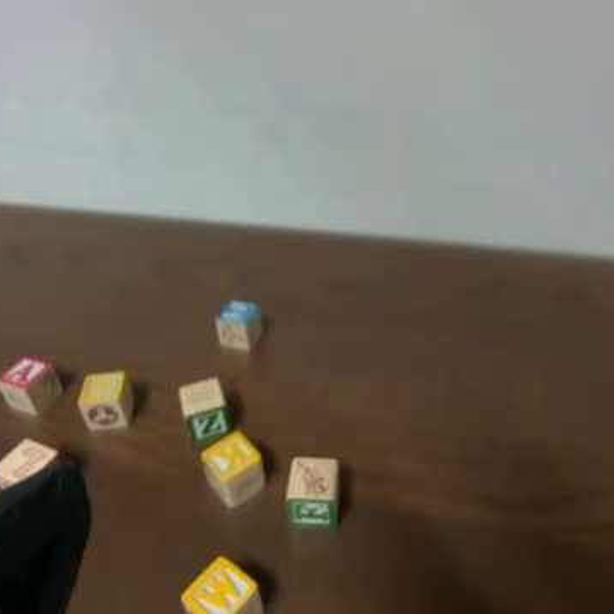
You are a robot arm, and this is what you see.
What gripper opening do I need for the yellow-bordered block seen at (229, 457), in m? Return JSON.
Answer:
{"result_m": 0.037}
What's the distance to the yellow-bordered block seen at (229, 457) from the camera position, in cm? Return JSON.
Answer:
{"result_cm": 36.0}
